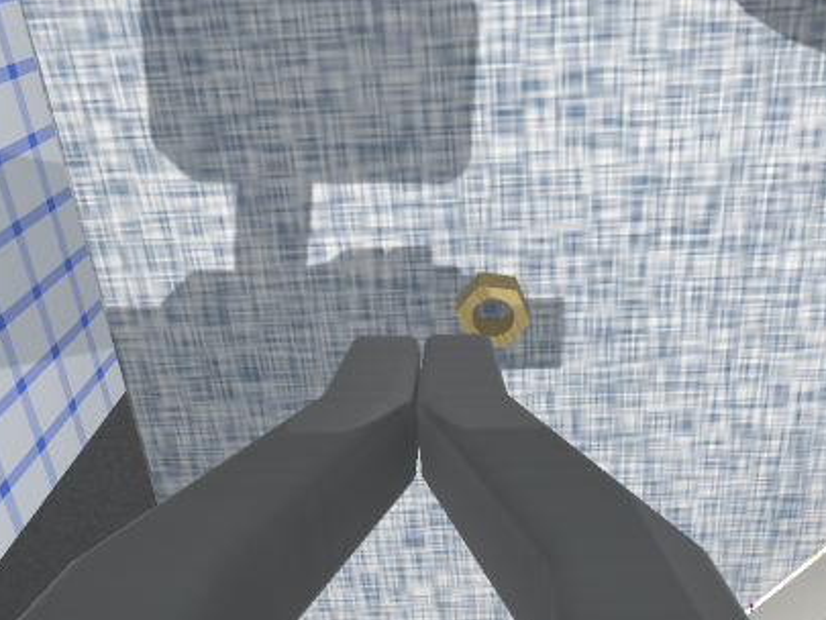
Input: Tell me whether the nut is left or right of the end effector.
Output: right
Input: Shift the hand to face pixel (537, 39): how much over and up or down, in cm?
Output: 2.1 right, 3.9 up
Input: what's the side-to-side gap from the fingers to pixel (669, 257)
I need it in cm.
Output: 5.5 right
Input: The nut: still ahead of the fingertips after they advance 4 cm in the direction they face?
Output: yes
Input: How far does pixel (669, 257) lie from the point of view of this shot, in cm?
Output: 20.3
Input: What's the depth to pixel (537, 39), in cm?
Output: 18.0
